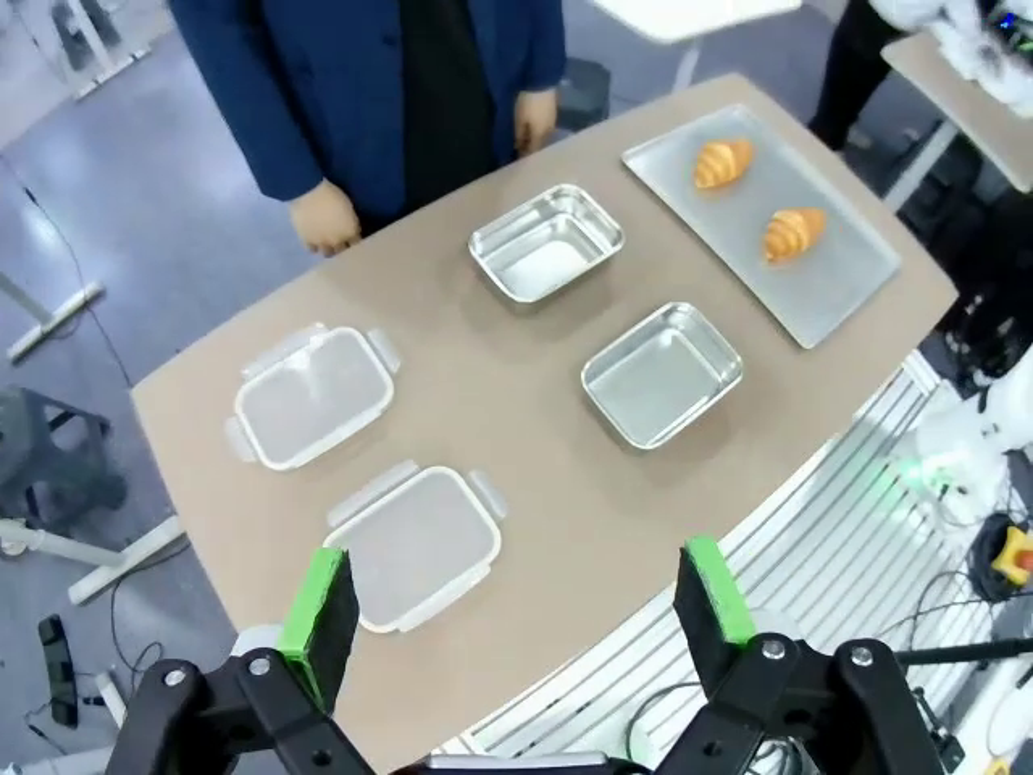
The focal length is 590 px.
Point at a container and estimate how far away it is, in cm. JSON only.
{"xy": [546, 242], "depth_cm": 79.8}
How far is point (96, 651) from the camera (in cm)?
133.6
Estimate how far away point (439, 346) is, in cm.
73.2
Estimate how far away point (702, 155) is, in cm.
83.2
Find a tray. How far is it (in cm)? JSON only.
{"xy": [815, 291], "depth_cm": 79.0}
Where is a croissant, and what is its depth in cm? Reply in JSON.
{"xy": [722, 160], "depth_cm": 81.8}
